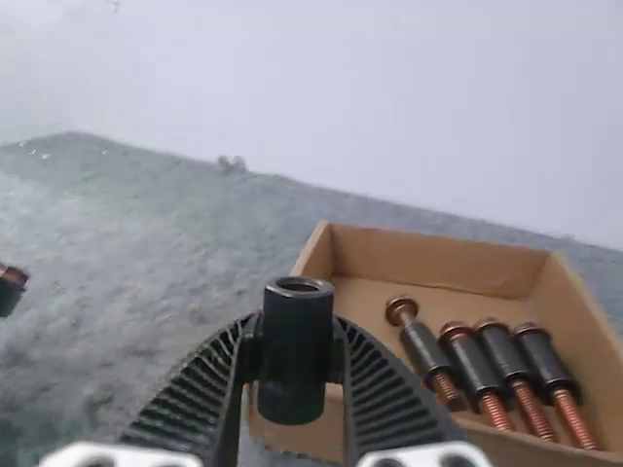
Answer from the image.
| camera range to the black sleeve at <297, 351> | 11.1 cm |
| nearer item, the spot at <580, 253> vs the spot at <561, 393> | The spot at <561, 393> |
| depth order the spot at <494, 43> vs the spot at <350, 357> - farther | The spot at <494, 43> |
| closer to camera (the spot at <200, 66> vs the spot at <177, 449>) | The spot at <177, 449> |
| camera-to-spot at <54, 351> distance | 23.1 cm |
